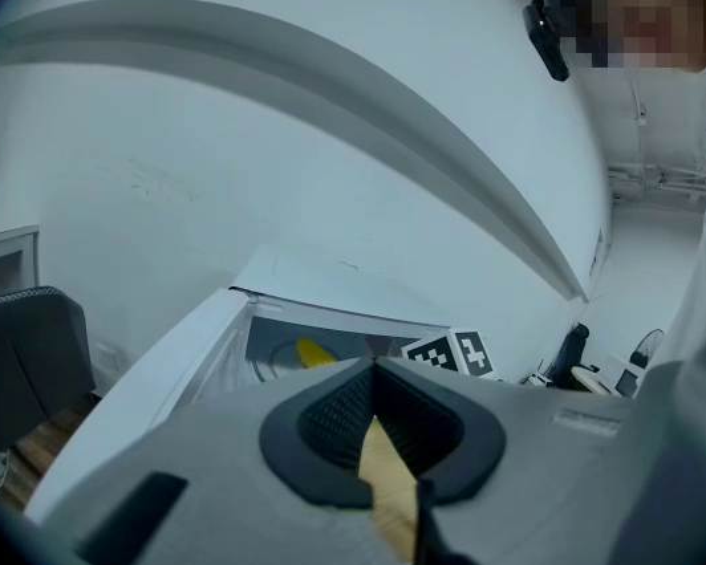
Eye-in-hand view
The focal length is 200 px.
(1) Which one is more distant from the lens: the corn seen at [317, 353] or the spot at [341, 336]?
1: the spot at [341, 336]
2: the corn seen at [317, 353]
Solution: 1: the spot at [341, 336]
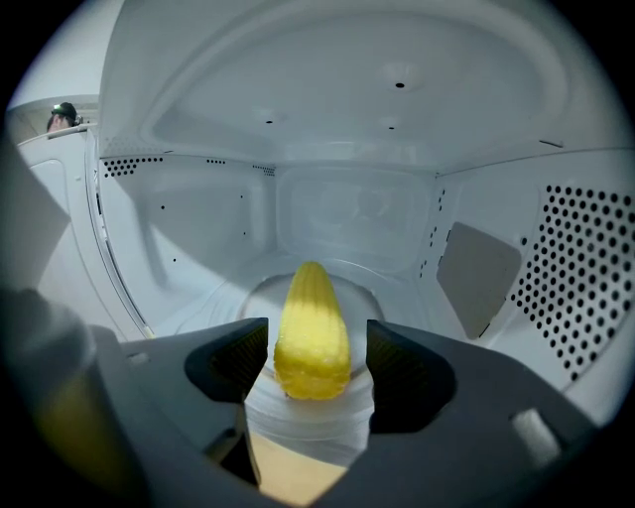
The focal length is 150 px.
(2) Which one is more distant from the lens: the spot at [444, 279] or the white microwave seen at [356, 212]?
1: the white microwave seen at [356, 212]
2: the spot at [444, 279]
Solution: 1: the white microwave seen at [356, 212]
